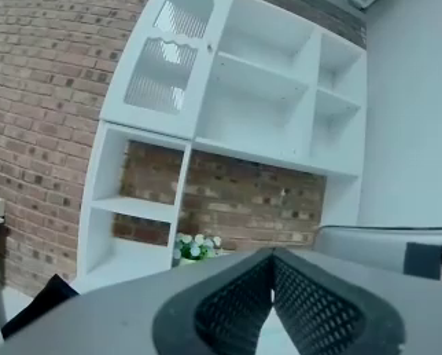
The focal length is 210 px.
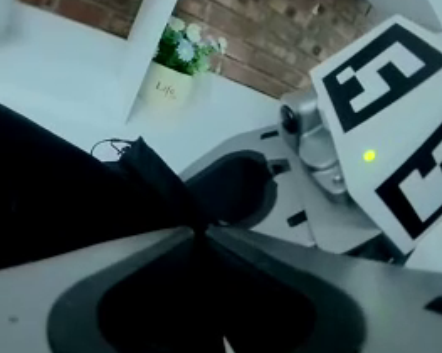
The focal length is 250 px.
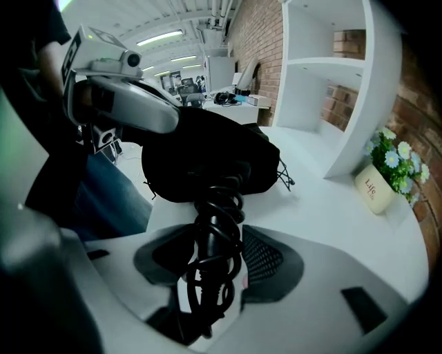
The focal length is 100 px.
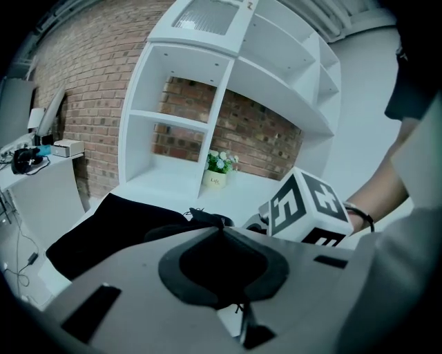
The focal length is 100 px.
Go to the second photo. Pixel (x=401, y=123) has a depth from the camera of 0.080 meters.
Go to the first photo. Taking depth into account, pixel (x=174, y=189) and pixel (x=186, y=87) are 0.474 meters apart.
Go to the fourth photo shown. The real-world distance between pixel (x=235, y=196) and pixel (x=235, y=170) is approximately 0.206 meters.
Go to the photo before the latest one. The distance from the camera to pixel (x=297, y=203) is 0.160 meters.
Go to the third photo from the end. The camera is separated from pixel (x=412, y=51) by 0.087 meters.
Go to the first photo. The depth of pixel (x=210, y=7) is 0.642 meters.
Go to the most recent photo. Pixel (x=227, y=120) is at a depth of 0.578 meters.
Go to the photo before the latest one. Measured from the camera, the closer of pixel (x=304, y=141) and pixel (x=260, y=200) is pixel (x=260, y=200).
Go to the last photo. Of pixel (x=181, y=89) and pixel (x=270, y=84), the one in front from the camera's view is pixel (x=270, y=84).
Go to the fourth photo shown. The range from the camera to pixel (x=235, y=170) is 0.639 meters.
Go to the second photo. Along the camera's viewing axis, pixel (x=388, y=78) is 0.092 meters out.
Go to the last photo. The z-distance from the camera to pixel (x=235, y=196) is 0.483 meters.
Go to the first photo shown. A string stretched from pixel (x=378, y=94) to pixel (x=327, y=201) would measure 0.775 meters.
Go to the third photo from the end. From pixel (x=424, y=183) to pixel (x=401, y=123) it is 0.025 meters.
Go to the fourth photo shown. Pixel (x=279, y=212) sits 0.097 meters from the camera.
